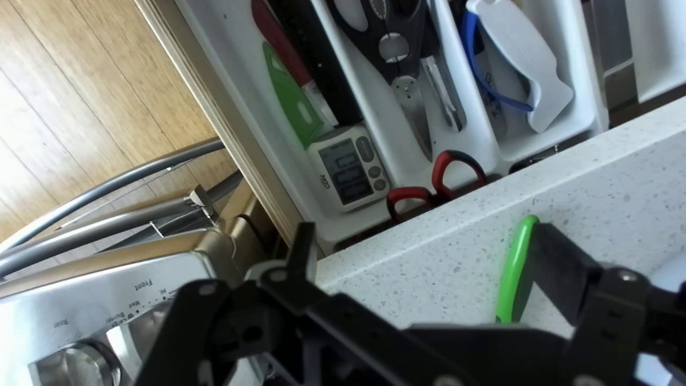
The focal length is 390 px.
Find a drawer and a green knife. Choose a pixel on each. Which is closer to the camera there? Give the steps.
Drawer: at (208, 34), depth ≈ 32.1 cm
Green knife: at (306, 122), depth ≈ 38.3 cm
Depths: 32.1 < 38.3
Closer: drawer
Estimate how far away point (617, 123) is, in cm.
35.5
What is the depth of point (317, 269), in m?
0.30
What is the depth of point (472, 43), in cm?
32.3
